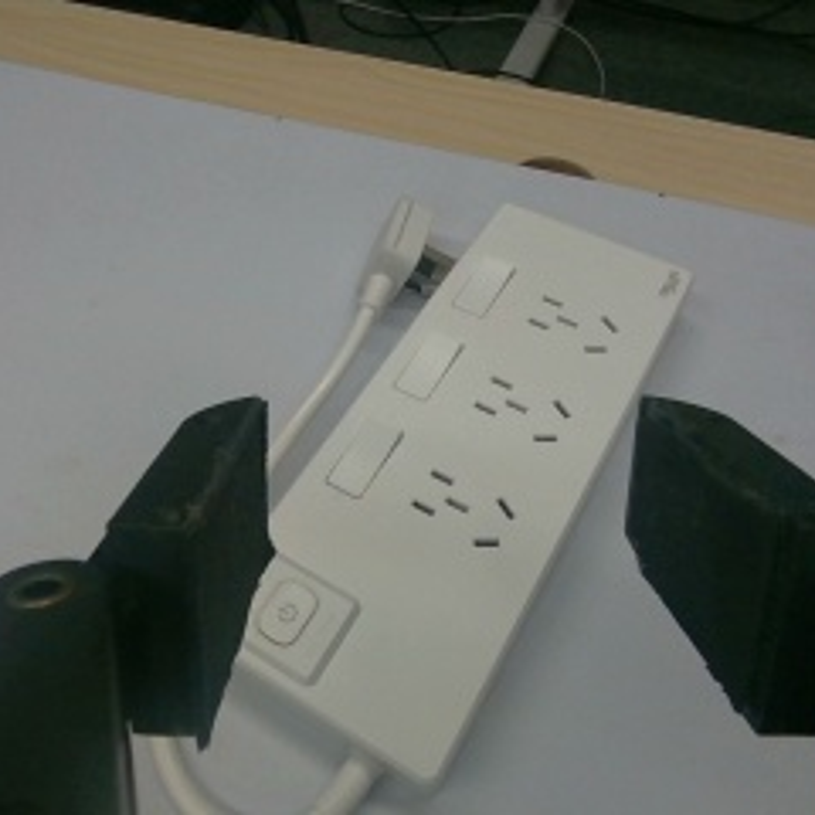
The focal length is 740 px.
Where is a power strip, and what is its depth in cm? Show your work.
Location: (514, 422)
Edge pixels: (320, 448), (547, 563)
Apparent size = √((547 - 320)² + (563 - 448)²) = 254 px
Actual size ≈ 8.4 cm
Depth = focal length × actual size / apparent size = 740 × 8.4 / 254 = 24.5 cm
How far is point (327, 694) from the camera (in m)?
0.21
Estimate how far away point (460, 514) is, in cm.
23.9
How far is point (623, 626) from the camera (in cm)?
24.2
